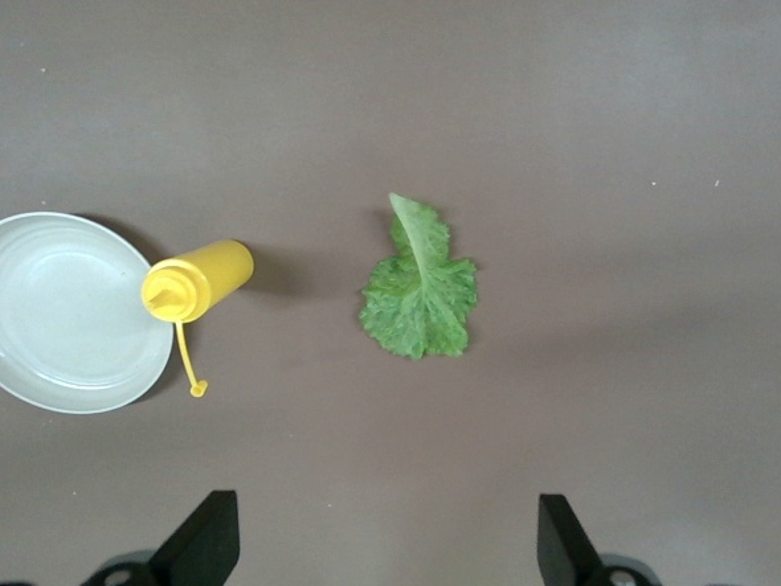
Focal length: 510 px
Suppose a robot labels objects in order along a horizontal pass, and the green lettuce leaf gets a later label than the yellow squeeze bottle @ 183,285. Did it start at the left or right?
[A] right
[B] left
B

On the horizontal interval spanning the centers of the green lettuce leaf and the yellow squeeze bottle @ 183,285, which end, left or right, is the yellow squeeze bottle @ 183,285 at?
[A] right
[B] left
B

